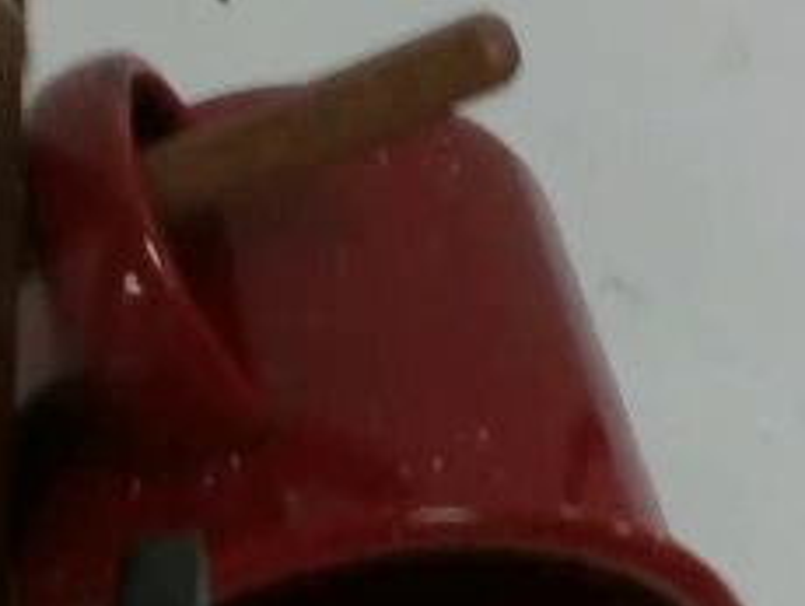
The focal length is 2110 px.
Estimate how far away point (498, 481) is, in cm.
24.7
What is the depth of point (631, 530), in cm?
25.0
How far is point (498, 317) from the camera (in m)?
0.272
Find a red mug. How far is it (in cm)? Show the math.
Position in the image: (344, 383)
Edge pixels: (22, 472), (648, 491)
Apparent size = sqrt((648 - 22)**2 + (491 - 472)**2) = 626 px
Physical size ~ 7.9 cm
Depth = focal length * physical size / apparent size = 2110 * 7.9 / 626 = 26.6 cm
